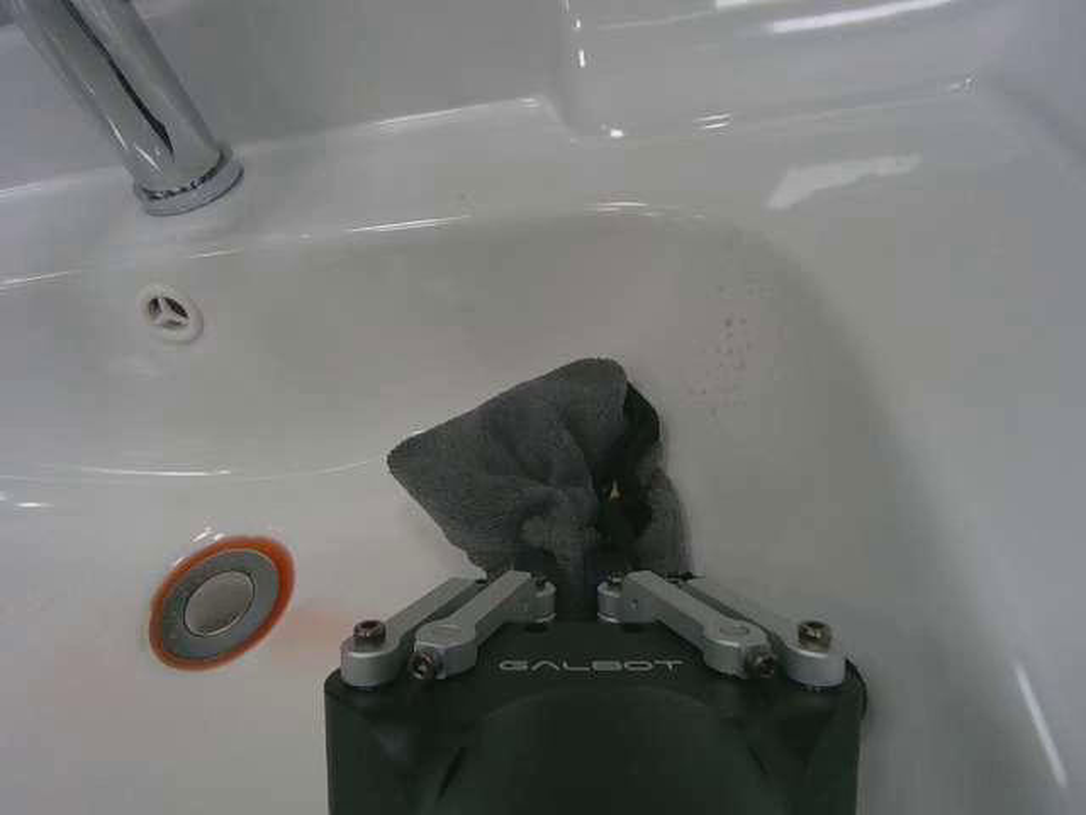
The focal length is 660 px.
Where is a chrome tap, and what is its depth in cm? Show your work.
Position in the image: (95, 43)
Edge pixels: (91, 113), (165, 62)
Size in pixels = sqrt((165 - 91)^2 + (113 - 62)^2) = 90 px
Actual size: about 3.7 cm
Distance = focal length * actual size / size in pixels = 660 * 3.7 / 90 = 27.1 cm
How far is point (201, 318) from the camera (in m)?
0.288
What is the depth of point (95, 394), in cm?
31.6
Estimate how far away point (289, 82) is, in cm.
30.9
